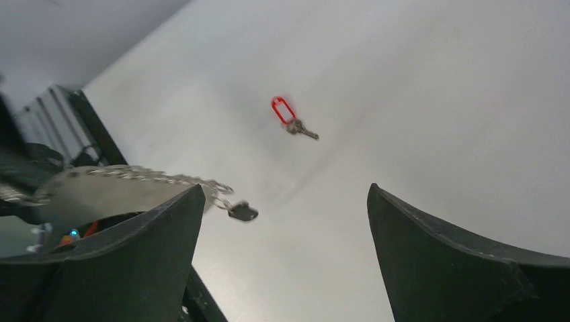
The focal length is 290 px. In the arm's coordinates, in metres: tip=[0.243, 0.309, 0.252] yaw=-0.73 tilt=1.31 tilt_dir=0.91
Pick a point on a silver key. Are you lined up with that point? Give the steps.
Silver key: pixel (296, 127)
Going straight down, the gripper lands at: (329, 249)
Offset right in the picture ≈ -0.040 m
Offset up in the picture ≈ 0.177 m
Picture right, in the arm's axes = (cos(yaw), sin(yaw)) = (cos(-0.73), sin(-0.73)) = (0.745, -0.667)
Picture up, in the arm's axes = (-sin(yaw), cos(yaw)) = (0.667, 0.745)
Move = offset right · picture right + offset up · picture up = -0.040 · (0.745, -0.667) + 0.177 · (0.667, 0.745) = (0.088, 0.159) m
Target = tip + move = (0.243, 0.309) + (0.088, 0.159) = (0.331, 0.468) m
Length of the move = √(0.088² + 0.159²) = 0.182 m
Lined up (within 0.02 m)? 0.182 ≥ 0.02, so no
